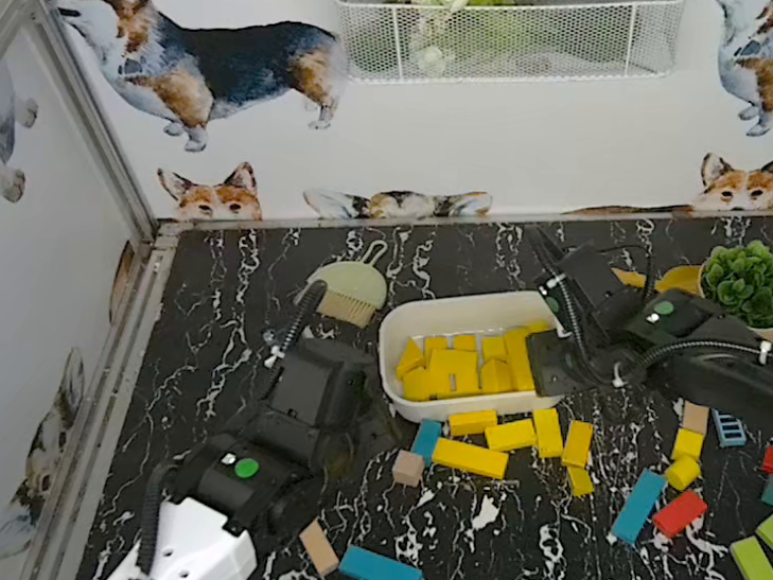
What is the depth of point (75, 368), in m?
1.07
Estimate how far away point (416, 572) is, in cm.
88.3
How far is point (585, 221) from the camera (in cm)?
127.2
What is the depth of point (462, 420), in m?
0.99
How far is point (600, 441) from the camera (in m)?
1.00
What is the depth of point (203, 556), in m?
0.49
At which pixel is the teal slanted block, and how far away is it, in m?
(636, 505), 0.929 m
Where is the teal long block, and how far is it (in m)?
(387, 573), 0.880 m
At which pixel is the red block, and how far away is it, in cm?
(674, 519), 92.5 cm
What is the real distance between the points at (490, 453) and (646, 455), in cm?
19.4
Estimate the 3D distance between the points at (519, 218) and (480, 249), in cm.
8.4
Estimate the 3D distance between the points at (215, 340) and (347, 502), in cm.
32.2
